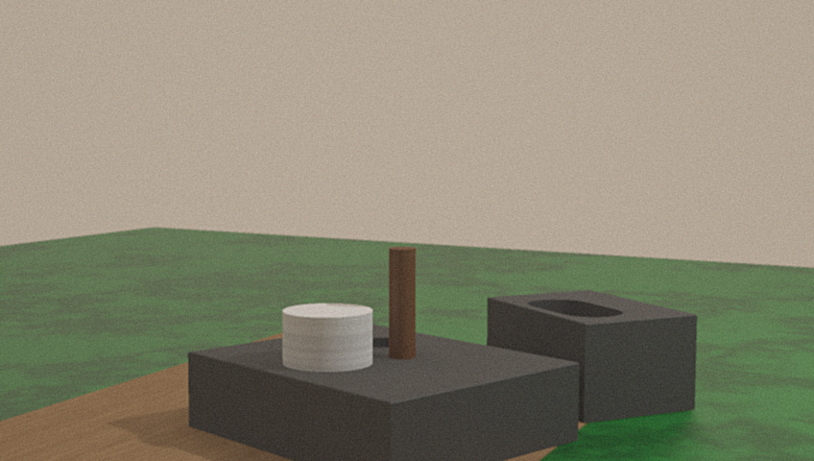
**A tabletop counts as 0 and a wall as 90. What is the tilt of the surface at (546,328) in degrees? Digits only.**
90

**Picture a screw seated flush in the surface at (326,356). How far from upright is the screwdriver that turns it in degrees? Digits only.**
90

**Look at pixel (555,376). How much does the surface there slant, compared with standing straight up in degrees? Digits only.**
0

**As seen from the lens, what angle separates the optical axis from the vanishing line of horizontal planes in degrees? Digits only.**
6

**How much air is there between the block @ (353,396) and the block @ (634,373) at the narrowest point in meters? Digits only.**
0.025

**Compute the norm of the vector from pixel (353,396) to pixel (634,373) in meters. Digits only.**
0.165

